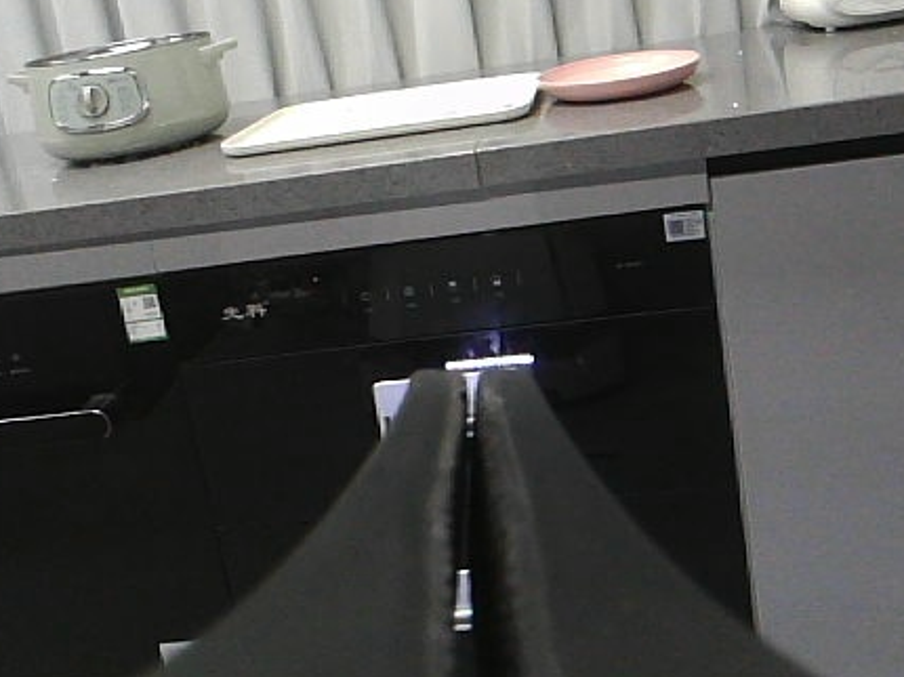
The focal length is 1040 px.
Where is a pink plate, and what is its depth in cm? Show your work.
Pixel: (633, 72)
Opposite edges: (539, 87), (697, 64)
Apparent size = √((697 - 539)² + (87 - 64)²) = 160 px
Real size ≈ 18.0 cm
Distance = focal length · real size / apparent size = 1040 · 18.0 / 160 = 117.0 cm
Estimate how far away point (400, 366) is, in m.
1.089
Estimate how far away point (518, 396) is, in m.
0.094
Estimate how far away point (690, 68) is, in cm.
117.6
